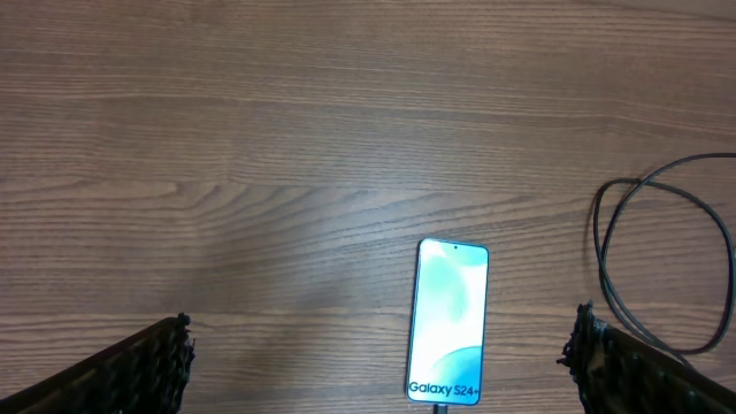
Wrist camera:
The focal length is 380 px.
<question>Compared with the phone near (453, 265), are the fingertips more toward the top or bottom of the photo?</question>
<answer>The fingertips are closer to the bottom edge than the phone near (453, 265).</answer>
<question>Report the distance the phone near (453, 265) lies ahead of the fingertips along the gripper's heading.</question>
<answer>Around 24.8 cm to go.</answer>
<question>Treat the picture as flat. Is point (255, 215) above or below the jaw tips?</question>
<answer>In the picture, point (255, 215) is above the jaw tips.</answer>
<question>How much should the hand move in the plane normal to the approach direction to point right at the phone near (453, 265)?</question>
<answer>It's 8.7 cm right and 14.9 cm down.</answer>
